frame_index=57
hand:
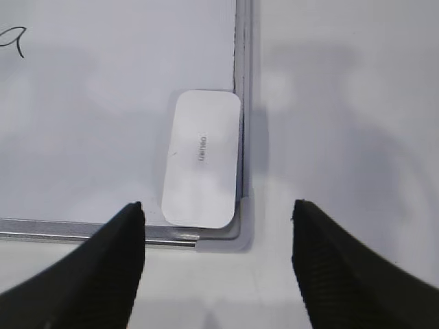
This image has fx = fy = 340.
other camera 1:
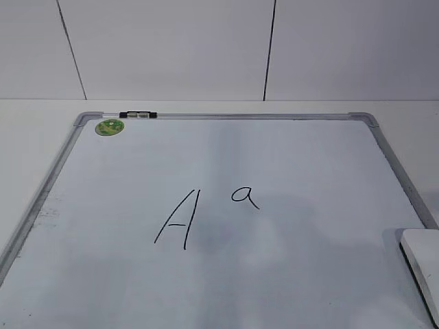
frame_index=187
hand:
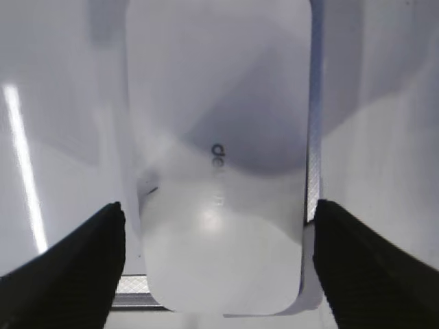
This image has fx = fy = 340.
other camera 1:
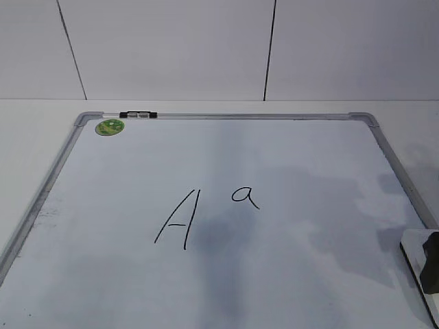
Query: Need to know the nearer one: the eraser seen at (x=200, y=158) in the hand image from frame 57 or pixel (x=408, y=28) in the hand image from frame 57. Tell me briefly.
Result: The eraser seen at (x=200, y=158) in the hand image from frame 57 sits closer.
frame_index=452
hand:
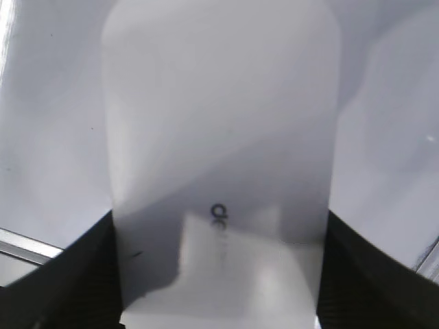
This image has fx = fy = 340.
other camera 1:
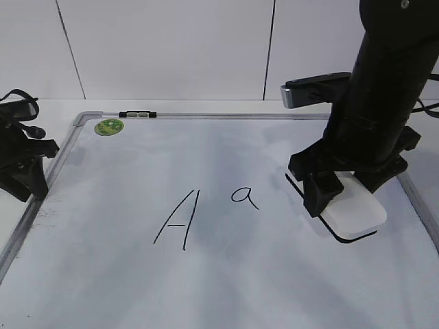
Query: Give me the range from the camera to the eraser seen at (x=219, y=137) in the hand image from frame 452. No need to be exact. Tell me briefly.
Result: About 3 inches.
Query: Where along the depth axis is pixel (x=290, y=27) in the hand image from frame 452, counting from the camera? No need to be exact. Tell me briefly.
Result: 3 inches from the camera.
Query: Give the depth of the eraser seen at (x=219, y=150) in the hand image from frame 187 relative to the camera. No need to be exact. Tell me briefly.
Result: Its depth is about 5 inches.
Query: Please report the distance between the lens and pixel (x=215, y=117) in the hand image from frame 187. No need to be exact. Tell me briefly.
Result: 4 inches from the camera.
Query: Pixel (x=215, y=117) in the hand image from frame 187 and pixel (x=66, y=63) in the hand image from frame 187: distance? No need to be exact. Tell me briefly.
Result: Best guess: 3 inches.
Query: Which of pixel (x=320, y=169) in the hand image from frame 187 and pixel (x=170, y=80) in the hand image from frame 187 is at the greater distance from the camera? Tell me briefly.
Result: Pixel (x=320, y=169) in the hand image from frame 187 is deeper.
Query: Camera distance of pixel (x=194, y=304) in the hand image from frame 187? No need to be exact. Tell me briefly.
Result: About 5 inches from the camera.
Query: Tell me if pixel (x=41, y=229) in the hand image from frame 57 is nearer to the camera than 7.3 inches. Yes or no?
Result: no
